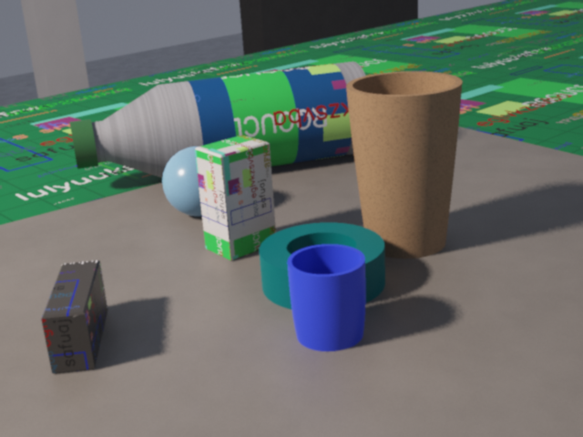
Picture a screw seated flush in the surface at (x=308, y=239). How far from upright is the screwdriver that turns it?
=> 89 degrees
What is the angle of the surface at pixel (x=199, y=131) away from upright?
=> 11 degrees
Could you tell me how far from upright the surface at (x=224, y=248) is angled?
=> 0 degrees
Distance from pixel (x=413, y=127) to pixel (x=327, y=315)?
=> 4.1in
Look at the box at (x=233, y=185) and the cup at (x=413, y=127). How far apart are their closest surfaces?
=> 1.6in
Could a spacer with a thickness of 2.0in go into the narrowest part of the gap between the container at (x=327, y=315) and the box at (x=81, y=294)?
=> yes
